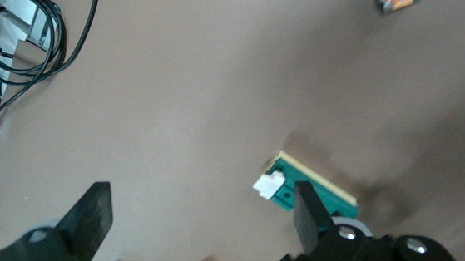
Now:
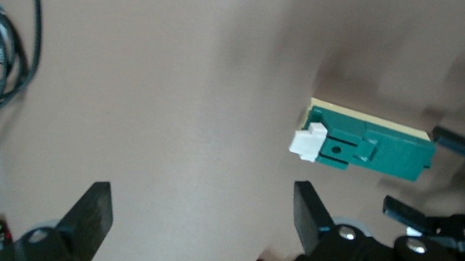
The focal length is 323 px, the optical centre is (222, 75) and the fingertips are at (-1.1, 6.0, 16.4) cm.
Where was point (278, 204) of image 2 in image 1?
[230, 222]
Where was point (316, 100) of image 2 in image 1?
[283, 153]
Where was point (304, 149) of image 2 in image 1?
[263, 188]
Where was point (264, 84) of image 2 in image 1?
[249, 128]
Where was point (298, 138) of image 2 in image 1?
[261, 179]
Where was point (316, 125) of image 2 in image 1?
[277, 174]
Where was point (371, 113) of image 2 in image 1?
[321, 173]
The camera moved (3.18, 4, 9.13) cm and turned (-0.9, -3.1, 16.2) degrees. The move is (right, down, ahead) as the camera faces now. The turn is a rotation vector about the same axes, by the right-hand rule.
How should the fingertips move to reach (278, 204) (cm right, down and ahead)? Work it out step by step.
Same point in image 1: (230, 222)
Lens distortion: small, but the point shifts too little to triangulate reliably
Depth ≈ 39.0 cm
Right of the camera = (x - centre x) * depth / focal length = (278 - 222) * 39.0 / 323 = 6.8 cm
Down from the camera = (y - centre y) * depth / focal length = (204 - 75) * 39.0 / 323 = 15.6 cm
From the fingertips = (right, down, depth) - fingertips = (6.8, 15.6, 39.0) - (-1.1, 6.0, 16.4) = (7.9, 9.6, 22.6) cm
Would closing now pinch that exact spot? no
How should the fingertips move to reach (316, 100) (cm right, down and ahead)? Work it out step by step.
Same point in image 1: (283, 153)
Lens distortion: small
Without the rotation = (283, 153) rotated by (0.9, 3.1, -16.2) degrees = (320, 126)
Shift in y = 126 - 100 = 26 px
Pixels from centre = 126 - 75 = 51 px
Depth = (focal length * move down - pixels from centre * move ahead) / shift = (323 * 4 - 51 * 9.13) / 26 = (1292 - 465.63) / 26 = 826.37 / 26 = 31.8 cm
Right of the camera = (x - centre x) * depth / focal length = (316 - 222) * 31.8 / 323 = 9.3 cm
Down from the camera = (y - centre y) * depth / focal length = (100 - 75) * 31.8 / 323 = 2.5 cm
From the fingertips = (right, down, depth) - fingertips = (9.3, 2.5, 31.8) - (-1.1, 6.0, 16.4) = (10.4, -3.5, 15.4) cm
Would closing now pinch that exact spot? no
